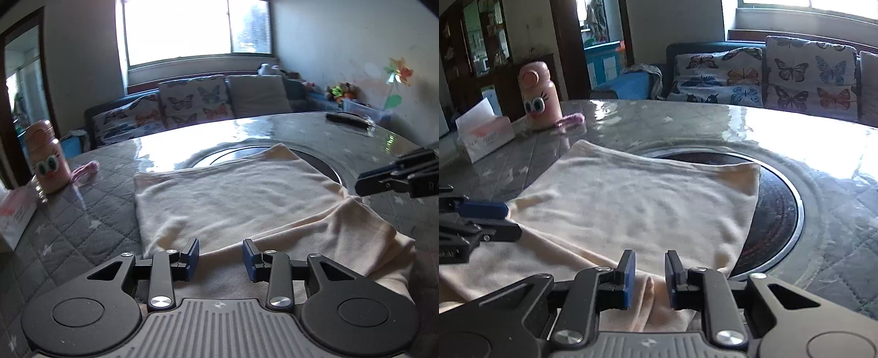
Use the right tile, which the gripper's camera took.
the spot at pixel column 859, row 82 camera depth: 1.31 m
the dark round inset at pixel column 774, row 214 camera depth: 0.28 m
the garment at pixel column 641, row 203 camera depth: 0.31 m
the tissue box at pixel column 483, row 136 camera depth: 0.50 m
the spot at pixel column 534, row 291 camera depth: 0.07 m
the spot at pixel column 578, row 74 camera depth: 2.74 m
